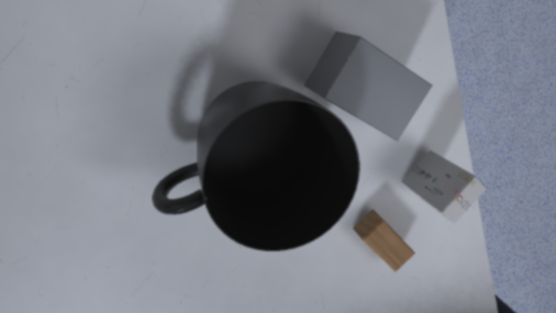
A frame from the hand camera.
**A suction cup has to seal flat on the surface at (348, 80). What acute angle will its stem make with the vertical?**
approx. 0°

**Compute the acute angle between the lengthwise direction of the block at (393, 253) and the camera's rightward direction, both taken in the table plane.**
approx. 48°

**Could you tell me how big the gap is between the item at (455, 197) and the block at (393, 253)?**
approx. 3 cm

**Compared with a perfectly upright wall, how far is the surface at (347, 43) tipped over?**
approx. 0°

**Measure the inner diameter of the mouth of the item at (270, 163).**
approx. 10 cm

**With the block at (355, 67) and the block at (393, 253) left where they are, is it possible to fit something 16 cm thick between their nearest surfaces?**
no

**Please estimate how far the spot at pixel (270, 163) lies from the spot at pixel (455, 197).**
approx. 14 cm

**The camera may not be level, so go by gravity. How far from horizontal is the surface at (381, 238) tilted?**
approx. 0°

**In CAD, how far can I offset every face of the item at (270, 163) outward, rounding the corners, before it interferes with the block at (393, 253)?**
approx. 8 cm

